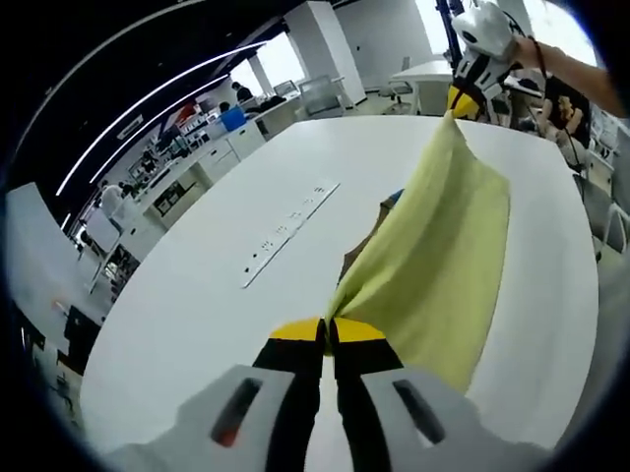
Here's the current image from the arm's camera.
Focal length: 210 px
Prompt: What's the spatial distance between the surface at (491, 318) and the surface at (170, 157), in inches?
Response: About 237.5 inches.

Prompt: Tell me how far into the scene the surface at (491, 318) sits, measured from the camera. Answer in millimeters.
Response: Its depth is about 156 millimeters.

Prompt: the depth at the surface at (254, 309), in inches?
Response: 11.5 inches, roughly.

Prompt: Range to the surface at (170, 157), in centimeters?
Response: Close to 405.0 centimeters.

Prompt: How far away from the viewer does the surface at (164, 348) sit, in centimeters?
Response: Somewhere near 28.0 centimeters.

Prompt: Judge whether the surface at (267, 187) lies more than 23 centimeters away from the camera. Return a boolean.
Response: true

